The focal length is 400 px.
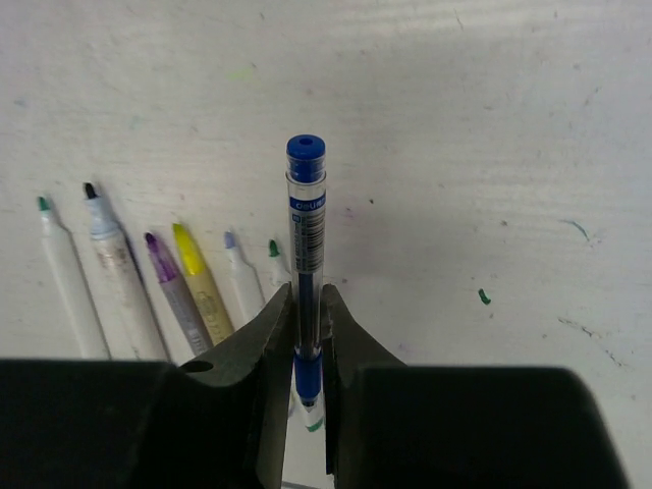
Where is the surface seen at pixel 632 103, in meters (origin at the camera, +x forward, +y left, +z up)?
(0.132, -0.103, 0.049)

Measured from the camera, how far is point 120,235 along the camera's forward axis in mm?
199

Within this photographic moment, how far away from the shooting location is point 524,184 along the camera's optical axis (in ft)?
0.495

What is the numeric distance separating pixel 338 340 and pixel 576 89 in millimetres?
120

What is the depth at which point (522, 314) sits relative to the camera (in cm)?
17.3

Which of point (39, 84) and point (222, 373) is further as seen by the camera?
point (39, 84)

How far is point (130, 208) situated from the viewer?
0.197 metres

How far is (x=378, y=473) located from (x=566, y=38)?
151mm

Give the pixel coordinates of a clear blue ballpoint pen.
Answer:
[307,214]

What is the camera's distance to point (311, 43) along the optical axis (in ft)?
0.483

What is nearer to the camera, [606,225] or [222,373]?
[222,373]

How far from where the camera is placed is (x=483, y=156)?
0.150 metres

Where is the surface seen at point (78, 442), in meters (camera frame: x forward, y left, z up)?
(0.030, 0.019, -0.015)

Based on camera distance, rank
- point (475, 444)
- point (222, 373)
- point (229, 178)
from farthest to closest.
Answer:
point (229, 178), point (222, 373), point (475, 444)

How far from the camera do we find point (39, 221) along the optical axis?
0.214 metres

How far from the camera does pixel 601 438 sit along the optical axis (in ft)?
0.103

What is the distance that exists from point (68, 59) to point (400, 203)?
0.514 feet
